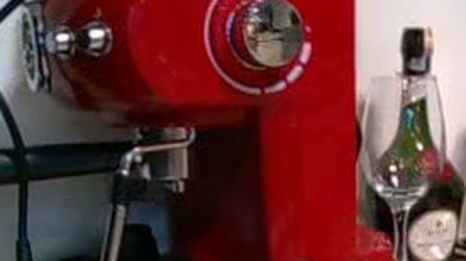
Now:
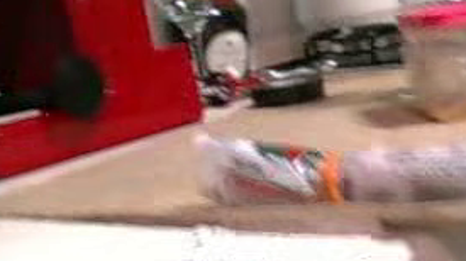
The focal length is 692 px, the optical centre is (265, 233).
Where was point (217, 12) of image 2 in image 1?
[433, 191]
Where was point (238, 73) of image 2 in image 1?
[442, 257]
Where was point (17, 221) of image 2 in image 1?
out of view
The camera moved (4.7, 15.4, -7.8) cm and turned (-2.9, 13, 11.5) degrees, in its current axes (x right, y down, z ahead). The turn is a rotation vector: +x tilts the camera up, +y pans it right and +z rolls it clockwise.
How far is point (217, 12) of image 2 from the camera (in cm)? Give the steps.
Match in image 1: (433, 191)
Lens distortion: small
With the camera's turn undone = (433, 191) rotated by (2.9, -13, -11.5) degrees = (259, 141)
Parallax in y = 141 - 12 = 129 px
Pixels from centre = 141 - 233 = -92 px
Depth = (focal length * move down - pixels from centre * move ahead) / parallax = (692 * 15.4 - (-92) * (-7.8)) / 129 = (10656.8 - 717.6) / 129 = 9939.2 / 129 = 77.0 cm
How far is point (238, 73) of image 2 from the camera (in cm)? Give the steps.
Match in image 1: (442, 257)
Lens distortion: small
With the camera's turn undone = (442, 257) rotated by (2.9, -13, -11.5) degrees = (280, 203)
Parallax in y = 203 - 73 = 130 px
Pixels from centre = 203 - 233 = -30 px
Depth = (focal length * move down - pixels from centre * move ahead) / parallax = (692 * 15.4 - (-30) * (-7.8)) / 130 = (10656.8 - 234) / 130 = 10422.8 / 130 = 80.2 cm
